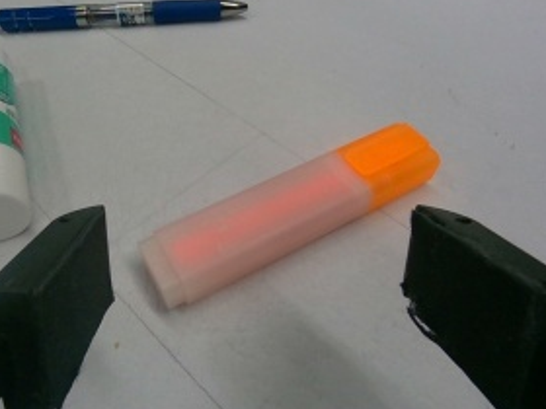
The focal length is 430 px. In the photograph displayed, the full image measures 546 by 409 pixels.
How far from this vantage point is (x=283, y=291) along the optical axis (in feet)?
0.472

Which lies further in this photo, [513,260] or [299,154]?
[299,154]

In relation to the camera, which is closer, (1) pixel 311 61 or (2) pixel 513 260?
(2) pixel 513 260

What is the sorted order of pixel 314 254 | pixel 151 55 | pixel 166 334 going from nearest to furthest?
pixel 166 334 → pixel 314 254 → pixel 151 55

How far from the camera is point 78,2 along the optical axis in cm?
24.7

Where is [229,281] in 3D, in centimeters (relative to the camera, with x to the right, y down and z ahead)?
(-1.5, 2.5, 13.8)

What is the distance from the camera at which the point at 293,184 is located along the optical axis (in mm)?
153

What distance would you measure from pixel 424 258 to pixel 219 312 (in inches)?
2.73

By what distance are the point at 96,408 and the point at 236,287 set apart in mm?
56

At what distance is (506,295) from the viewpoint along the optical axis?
0.074 meters

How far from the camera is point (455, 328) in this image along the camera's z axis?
3.40 inches

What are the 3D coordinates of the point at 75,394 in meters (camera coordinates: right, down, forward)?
(-0.057, 0.055, 0.116)

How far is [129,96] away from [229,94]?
0.048 metres

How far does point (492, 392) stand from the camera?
0.256 ft

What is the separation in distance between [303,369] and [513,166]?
0.419 feet

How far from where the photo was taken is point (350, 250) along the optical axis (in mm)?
157

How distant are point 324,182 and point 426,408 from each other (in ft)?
0.250

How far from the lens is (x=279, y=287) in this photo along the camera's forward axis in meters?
0.145

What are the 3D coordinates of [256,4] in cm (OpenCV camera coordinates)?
(-1.1, -12.2, 25.9)

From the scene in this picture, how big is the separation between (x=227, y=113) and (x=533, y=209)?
0.130 metres

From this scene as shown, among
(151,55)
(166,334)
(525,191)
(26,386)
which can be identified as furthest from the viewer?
(151,55)

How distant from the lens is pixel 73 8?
0.734 feet

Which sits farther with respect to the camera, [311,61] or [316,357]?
[311,61]
